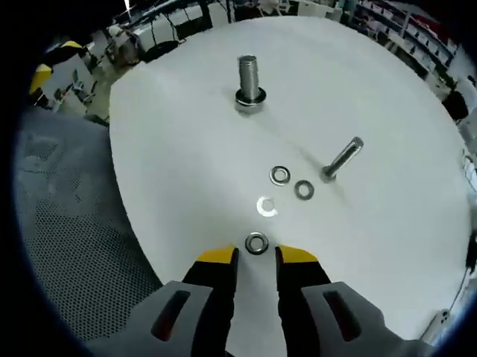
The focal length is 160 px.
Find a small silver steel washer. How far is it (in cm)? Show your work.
Location: (256, 242)
Edge pixels: (248, 235), (265, 252)
Span in pixels = √((265 - 248)² + (252 - 235)²) = 24 px
Real span ≈ 2.0 cm
Distance = focal length · real span / span in pixels = 160 · 2.0 / 24 = 13.3 cm
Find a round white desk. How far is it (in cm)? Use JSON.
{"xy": [171, 171], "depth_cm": 14.9}
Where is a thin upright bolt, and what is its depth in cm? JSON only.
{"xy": [342, 158], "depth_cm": 10.8}
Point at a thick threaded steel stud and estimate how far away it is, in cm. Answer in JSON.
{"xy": [249, 80], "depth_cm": 13.4}
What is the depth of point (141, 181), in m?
0.147
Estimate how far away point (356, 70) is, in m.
0.220
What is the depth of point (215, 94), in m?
0.187
